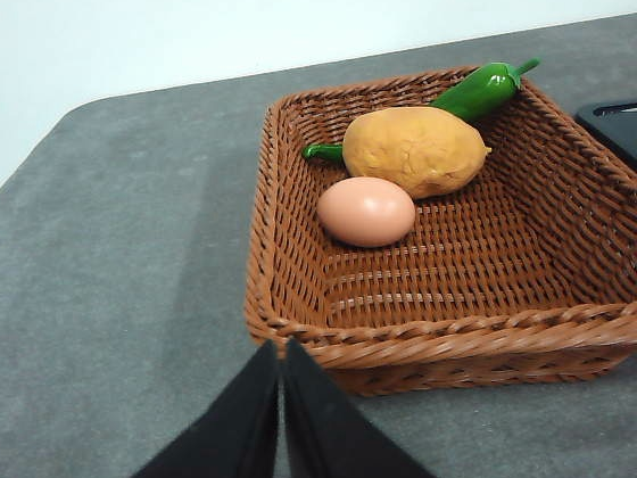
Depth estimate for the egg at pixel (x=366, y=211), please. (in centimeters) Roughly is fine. 30 centimeters
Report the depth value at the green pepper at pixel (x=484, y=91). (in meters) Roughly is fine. 0.37 meters
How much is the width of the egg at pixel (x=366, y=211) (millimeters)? 59 millimeters
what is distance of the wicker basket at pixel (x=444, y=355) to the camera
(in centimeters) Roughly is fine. 19 centimeters
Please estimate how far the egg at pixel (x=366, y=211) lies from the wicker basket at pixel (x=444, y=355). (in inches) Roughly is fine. 5 inches
